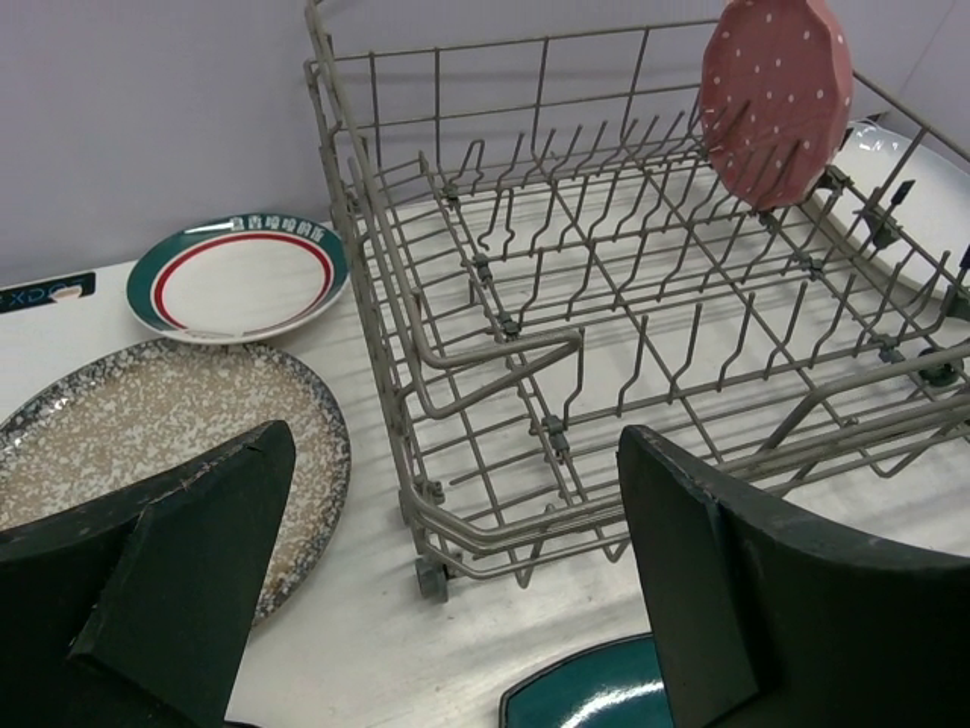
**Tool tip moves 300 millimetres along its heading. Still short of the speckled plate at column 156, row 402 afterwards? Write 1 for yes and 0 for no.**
0

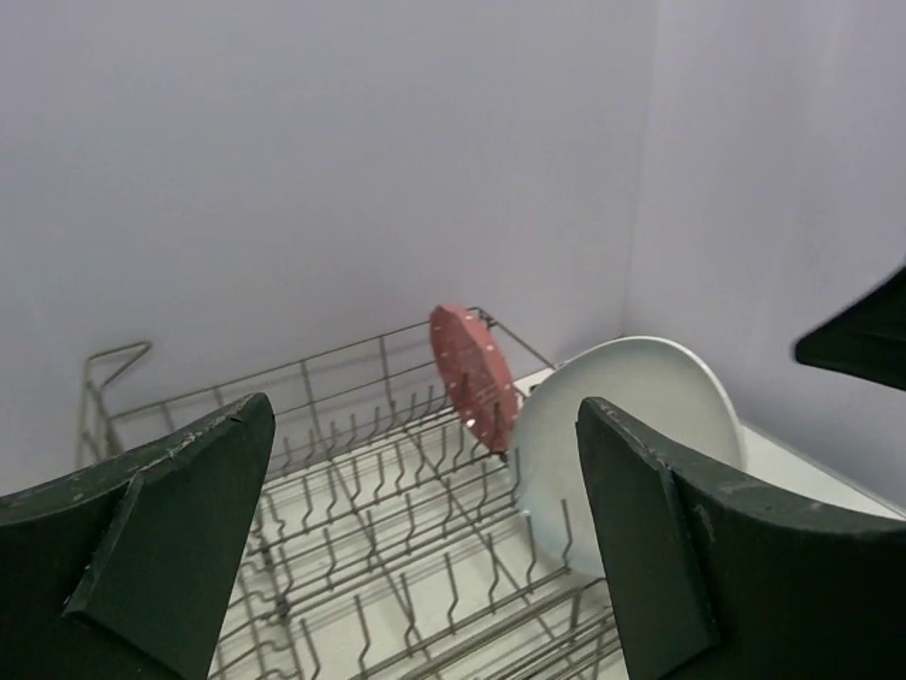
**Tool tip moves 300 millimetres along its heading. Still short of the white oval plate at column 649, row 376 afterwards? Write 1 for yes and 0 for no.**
0

